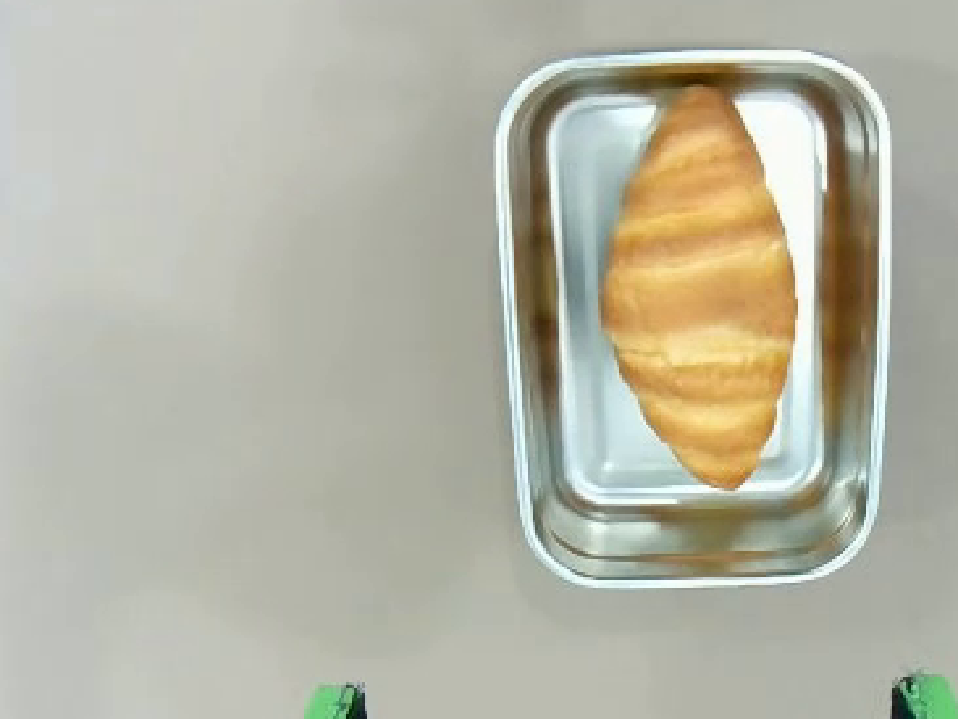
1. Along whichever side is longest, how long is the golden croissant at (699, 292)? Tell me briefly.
It measures roughly 0.124 metres.
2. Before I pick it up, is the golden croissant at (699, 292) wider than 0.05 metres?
Yes
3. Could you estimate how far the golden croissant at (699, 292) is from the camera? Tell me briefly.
I'd estimate 0.311 metres.
